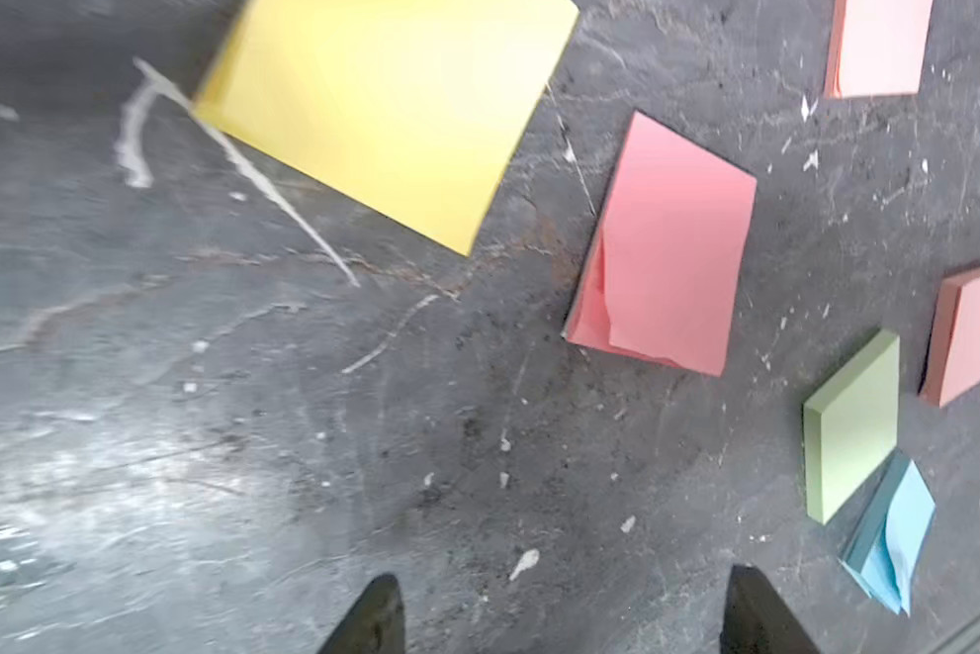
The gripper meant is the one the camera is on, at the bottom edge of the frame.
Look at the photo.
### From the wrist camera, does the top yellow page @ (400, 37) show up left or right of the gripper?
left

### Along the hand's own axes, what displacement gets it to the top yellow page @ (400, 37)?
left 1.6 inches, up 2.2 inches, forward 4.2 inches

